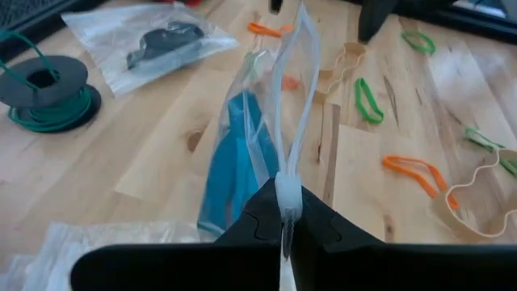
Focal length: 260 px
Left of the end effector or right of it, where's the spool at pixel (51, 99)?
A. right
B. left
B
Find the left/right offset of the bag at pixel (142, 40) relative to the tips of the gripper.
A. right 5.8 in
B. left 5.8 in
B
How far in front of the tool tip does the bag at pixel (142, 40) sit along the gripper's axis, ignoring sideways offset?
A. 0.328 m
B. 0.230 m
B
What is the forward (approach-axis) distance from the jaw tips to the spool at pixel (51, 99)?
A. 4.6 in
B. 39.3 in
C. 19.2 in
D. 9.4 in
A
